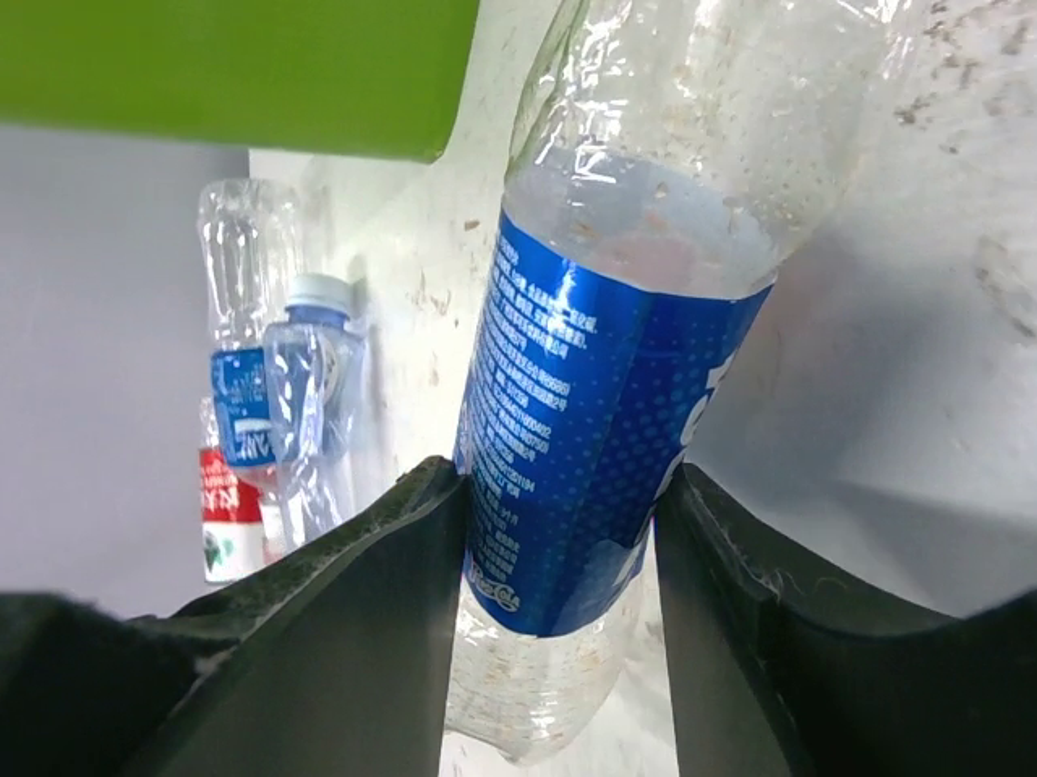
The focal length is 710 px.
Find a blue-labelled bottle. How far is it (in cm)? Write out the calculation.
Position in the image: (682, 162)
Edge pixels: (499, 229), (746, 332)
Size in the image = sqrt((746 - 499)**2 + (332 - 229)**2) = 268 px
Real size ~ 4.1 cm
Depth = focal length * real size / size in the image = 710 * 4.1 / 268 = 10.9 cm
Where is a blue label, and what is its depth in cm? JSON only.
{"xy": [601, 360], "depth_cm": 10.4}
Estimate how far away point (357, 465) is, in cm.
40.3
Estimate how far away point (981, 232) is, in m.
0.125
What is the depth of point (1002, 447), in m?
0.123
